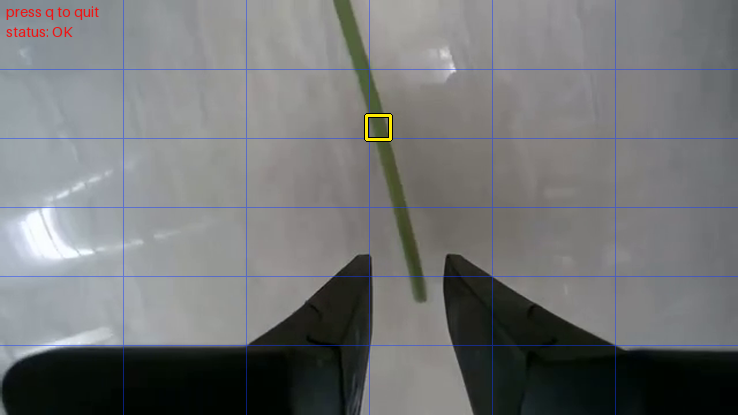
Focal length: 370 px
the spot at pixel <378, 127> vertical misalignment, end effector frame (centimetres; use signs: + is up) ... +3.8
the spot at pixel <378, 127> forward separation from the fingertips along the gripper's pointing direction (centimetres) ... 2.6
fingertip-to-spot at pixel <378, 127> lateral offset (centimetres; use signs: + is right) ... -0.9
